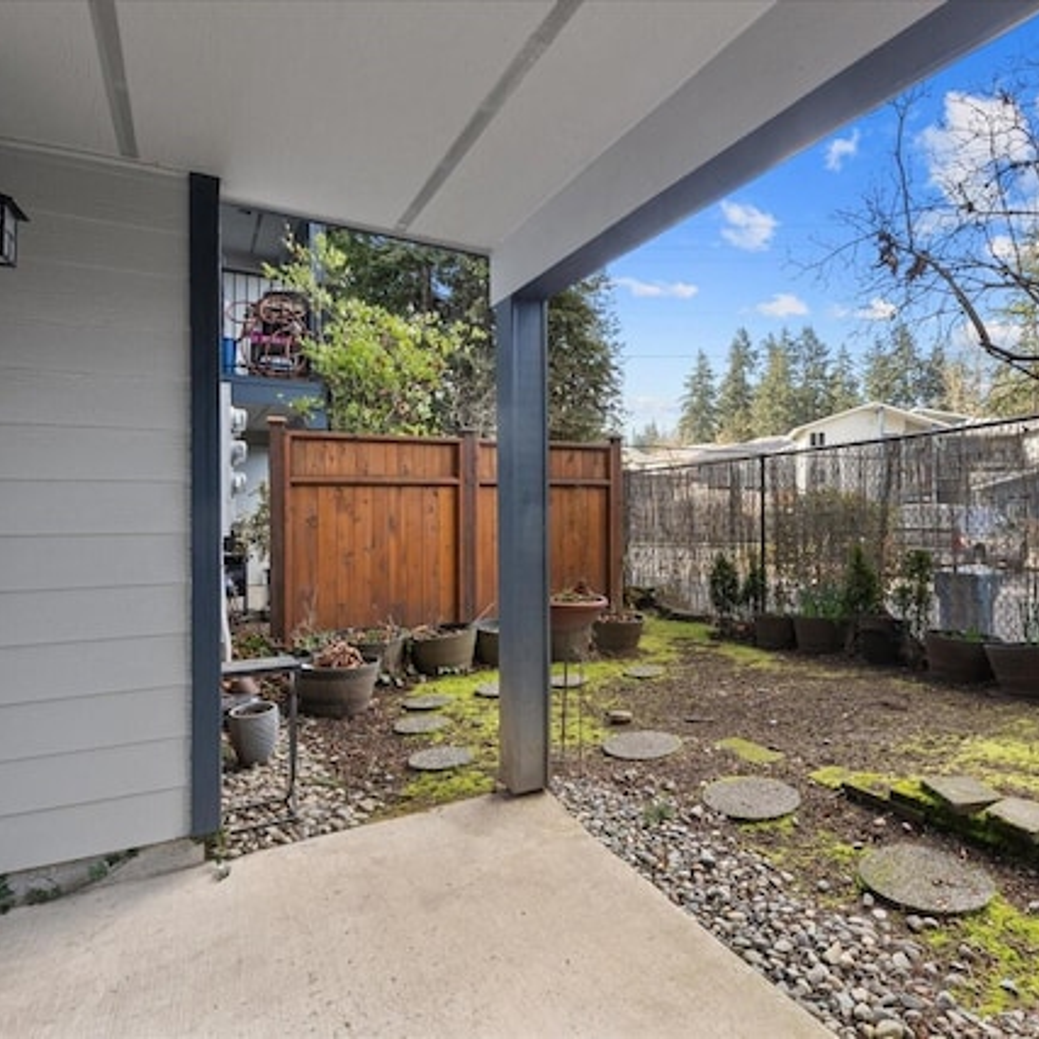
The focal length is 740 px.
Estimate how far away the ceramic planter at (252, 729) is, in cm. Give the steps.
Endpoints: (252, 699), (252, 767)
Physical span: about 31.9 cm
Span in pixels = 767 - 699 = 68 px
Distance = focal length * physical span / span in pixels = 740 * 31.9 / 68 = 347.1 cm
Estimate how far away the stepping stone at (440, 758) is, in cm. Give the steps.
Endpoints: (407, 763), (473, 754)
Physical span: about 32.2 cm
Span in pixels = sqrt((473 - 407)^2 + (763 - 754)^2) = 67 px
Distance = focal length * physical span / span in pixels = 740 * 32.2 / 67 = 355.6 cm
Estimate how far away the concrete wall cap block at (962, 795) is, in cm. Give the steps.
Endpoints: (922, 788), (1003, 797)
Physical span: about 30.1 cm
Span in pixels = sqrt((1003 - 922)^2 + (797 - 788)^2) = 81 px
Distance = focal length * physical span / span in pixels = 740 * 30.1 / 81 = 275.0 cm
